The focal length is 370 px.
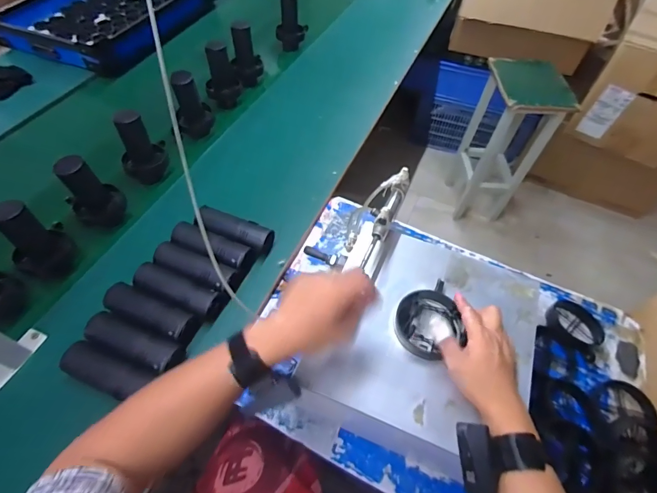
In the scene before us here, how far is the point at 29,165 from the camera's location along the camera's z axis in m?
1.03

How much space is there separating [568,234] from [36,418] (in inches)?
75.17

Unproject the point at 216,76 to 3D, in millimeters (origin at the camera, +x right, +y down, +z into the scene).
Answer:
(-303, -459, 999)

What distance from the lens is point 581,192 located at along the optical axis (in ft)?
5.90

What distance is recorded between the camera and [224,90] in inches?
40.59

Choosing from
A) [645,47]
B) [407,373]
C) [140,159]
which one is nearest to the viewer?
[407,373]

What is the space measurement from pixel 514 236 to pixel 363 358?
1517 millimetres

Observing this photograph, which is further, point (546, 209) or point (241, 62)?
point (546, 209)

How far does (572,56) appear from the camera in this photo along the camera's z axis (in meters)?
1.52

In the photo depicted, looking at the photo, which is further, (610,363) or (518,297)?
(610,363)

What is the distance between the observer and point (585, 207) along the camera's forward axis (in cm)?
160.3

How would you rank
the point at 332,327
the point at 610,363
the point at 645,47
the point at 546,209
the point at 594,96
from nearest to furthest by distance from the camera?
the point at 332,327 → the point at 610,363 → the point at 645,47 → the point at 594,96 → the point at 546,209

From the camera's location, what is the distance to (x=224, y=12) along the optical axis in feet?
5.10

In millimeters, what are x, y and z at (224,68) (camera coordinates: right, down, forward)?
(-280, -480, 999)

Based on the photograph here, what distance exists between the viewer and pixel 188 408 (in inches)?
16.11

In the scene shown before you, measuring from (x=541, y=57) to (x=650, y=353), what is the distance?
1.40 meters

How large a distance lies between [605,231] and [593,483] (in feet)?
4.53

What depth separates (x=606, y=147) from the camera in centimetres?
158.4

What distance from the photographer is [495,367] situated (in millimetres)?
445

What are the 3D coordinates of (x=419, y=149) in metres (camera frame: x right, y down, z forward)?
(0.526, -0.557, 2.128)

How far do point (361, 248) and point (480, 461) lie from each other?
33.3cm

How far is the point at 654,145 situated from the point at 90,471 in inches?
77.60

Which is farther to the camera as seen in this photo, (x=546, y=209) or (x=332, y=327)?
(x=546, y=209)
